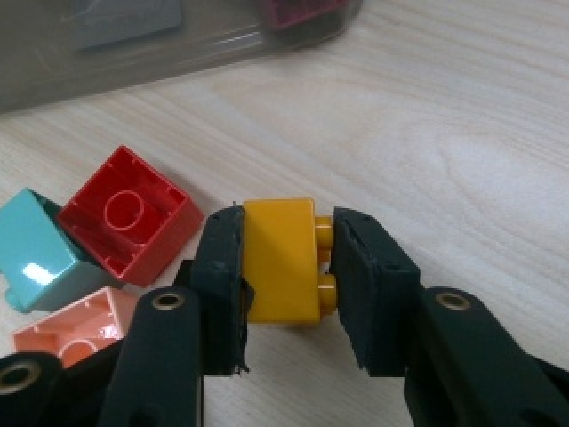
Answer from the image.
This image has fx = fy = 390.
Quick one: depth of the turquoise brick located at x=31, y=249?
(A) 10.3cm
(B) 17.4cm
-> A
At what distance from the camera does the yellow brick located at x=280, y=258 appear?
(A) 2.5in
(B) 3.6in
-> B
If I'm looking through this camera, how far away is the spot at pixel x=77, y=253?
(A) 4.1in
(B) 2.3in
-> A
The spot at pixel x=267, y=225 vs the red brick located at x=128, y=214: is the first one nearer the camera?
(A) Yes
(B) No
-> A
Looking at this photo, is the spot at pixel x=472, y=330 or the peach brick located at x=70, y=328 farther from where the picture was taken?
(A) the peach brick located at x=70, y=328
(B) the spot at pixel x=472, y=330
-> A
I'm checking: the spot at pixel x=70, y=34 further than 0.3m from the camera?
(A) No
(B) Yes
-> A
